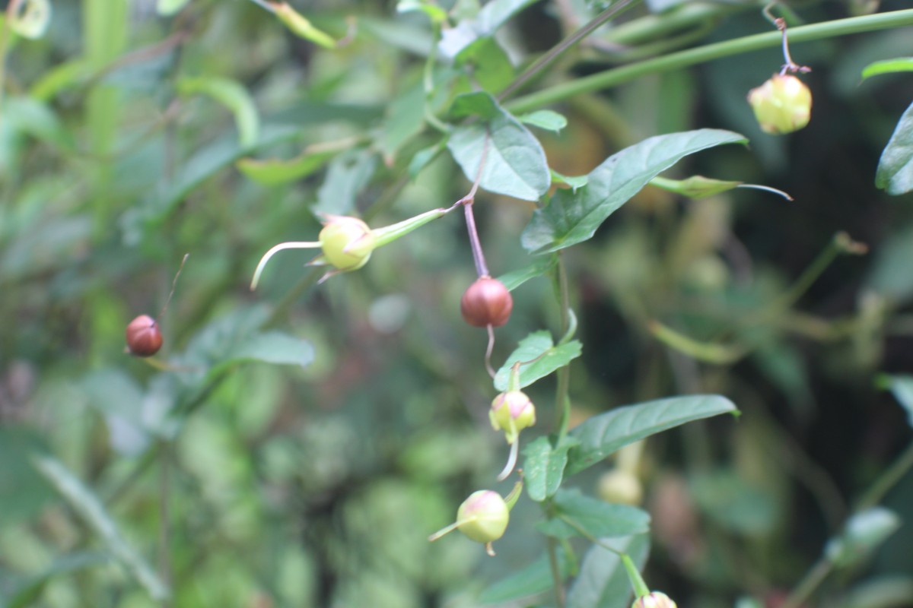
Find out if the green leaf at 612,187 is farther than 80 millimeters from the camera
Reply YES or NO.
YES.
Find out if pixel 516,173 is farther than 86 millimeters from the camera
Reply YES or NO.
YES.
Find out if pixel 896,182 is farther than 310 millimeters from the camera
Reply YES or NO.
NO.
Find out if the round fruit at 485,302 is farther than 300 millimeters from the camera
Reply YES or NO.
NO.
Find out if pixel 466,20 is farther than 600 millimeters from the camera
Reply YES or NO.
NO.
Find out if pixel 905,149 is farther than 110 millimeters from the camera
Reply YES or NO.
YES.
